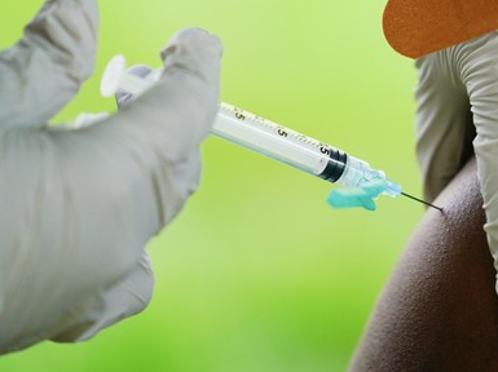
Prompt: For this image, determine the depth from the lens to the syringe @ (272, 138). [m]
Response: about 0.384 metres

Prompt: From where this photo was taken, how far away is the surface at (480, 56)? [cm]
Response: about 37.1 centimetres

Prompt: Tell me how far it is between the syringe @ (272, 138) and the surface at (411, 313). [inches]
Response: about 2.8 inches

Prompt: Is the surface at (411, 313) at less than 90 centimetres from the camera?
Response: yes

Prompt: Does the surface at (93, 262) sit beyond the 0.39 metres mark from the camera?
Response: no

